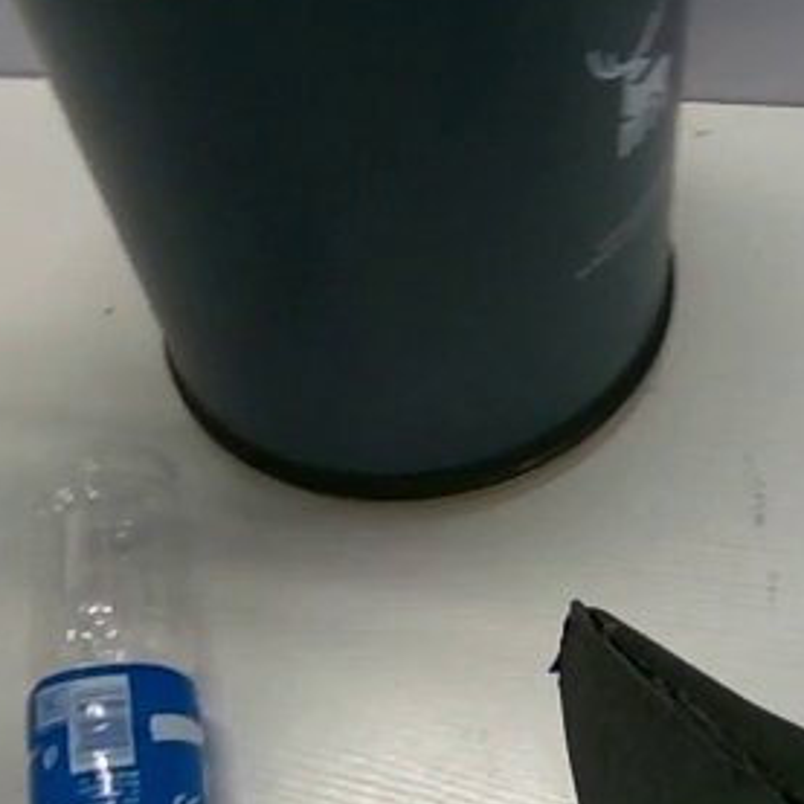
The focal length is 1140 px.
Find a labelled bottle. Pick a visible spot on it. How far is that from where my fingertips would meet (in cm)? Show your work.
Where the fingertips would meet: at (254, 634), depth: about 14.9 cm
Labelled bottle: at (117, 724), depth: about 39.2 cm
Ahead = object depth - fingertip depth = 39.2 - 14.9 = 24.3 cm
Right of the fingertips: about -5.7 cm
Down from the fingertips: about 5.8 cm
Straight-line distance = sqrt(ahead^2 + right^2 + down^2) = sqrt(24.3^2 + (-5.7)^2 + 5.8^2) = 25.6 cm
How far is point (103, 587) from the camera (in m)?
0.487
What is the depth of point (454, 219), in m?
0.345
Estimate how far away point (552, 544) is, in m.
0.457
